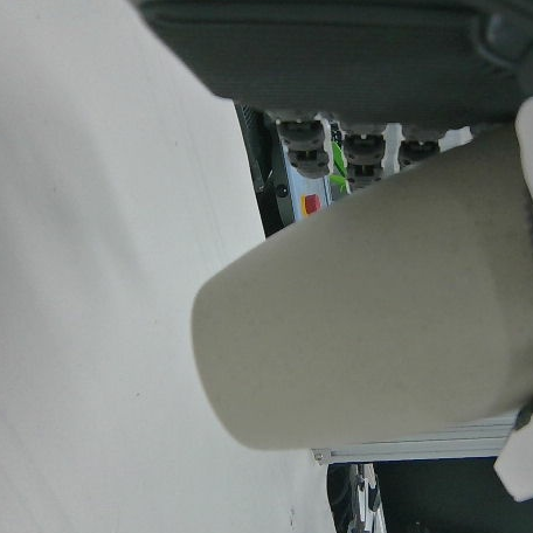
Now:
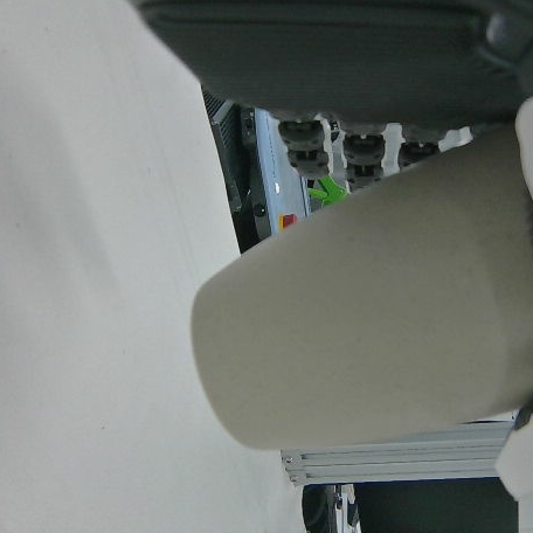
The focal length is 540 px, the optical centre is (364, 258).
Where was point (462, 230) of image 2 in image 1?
moved
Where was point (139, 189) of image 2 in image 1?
[168, 164]
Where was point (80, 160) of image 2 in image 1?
[112, 132]
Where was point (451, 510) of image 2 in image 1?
[473, 492]
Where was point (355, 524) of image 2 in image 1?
[377, 508]
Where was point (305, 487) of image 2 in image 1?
[330, 467]
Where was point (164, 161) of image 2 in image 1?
[191, 137]
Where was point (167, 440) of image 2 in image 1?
[199, 412]
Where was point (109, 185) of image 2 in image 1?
[140, 158]
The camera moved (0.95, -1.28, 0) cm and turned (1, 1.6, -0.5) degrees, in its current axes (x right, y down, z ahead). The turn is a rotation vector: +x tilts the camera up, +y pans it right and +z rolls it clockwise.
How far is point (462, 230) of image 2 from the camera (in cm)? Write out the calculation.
Same point in image 1: it moved, so can't triangulate
Depth ≈ 10.4 cm
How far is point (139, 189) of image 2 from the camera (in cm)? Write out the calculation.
Same point in image 1: (168, 164)
Lens distortion: small
Corrected for the turn = (168, 164) rotated by (-1, -1.6, 0.5) degrees = (152, 171)
Parallax in y = 171 − 189 = -18 px
Pixels from centre = 171 − 258 = -87 px
Depth = (focal length × move down − pixels from centre × move ahead) / parallax = (540 × (-1.28) − (-87) × 0) / (-18) = (-691.2 − 0) / (-18) = -691.2 / (-18) = 38.4 cm
